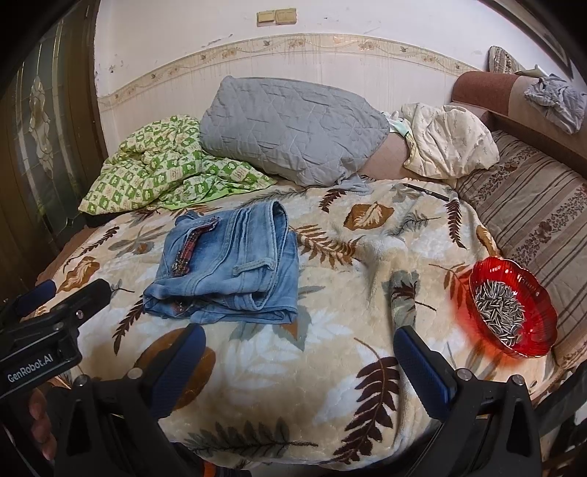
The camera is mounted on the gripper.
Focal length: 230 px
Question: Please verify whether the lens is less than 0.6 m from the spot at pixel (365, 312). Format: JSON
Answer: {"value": true}

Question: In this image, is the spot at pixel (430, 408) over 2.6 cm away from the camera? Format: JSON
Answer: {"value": true}

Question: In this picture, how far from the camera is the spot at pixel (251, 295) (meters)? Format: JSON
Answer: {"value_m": 0.259}

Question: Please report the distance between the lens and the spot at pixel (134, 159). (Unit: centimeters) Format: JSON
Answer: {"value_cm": 61.1}

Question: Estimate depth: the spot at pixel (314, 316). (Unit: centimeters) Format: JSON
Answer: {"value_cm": 29.4}

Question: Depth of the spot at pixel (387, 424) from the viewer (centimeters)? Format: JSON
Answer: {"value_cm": 18.1}

